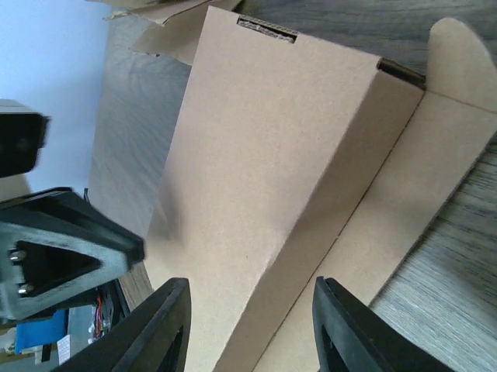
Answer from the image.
How far ahead of the fingertips, along the gripper's axis, is the paper box near (292, 119)? Tell me briefly. -> 49 mm in the pointing direction.
By how much, and which way, is the paper box near (292, 119) off to the side of the gripper? Tell me briefly. -> Should be 16 mm to the right.
Up-down offset from the TCP line to the paper box near (292, 119), per the wrist camera? Answer in a sentence. -> That's 44 mm up, gripper frame.
